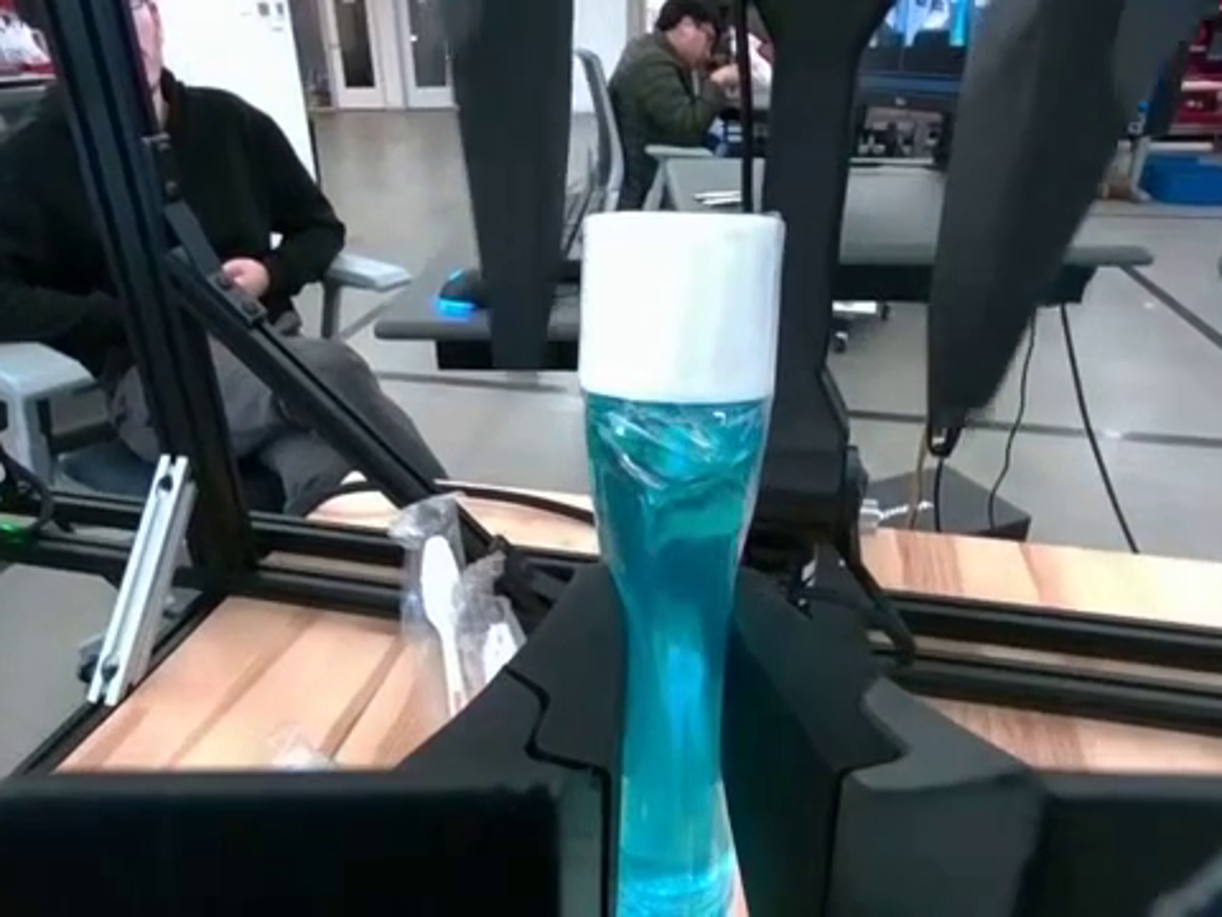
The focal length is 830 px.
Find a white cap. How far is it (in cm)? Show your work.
Location: (681, 268)
Endpoints: (580, 304), (776, 310)
Size in pixels = √((776 − 580)² + (310 − 304)²) = 196 px
Real size ≈ 2.1 cm
Distance = focal length × real size ÷ size in pixels = 830 × 2.1 ÷ 196 = 8.9 cm
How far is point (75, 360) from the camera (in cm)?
124.8
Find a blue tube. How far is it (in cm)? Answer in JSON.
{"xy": [675, 454], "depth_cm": 8.8}
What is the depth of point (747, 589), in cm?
9.6
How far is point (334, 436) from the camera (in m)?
0.49
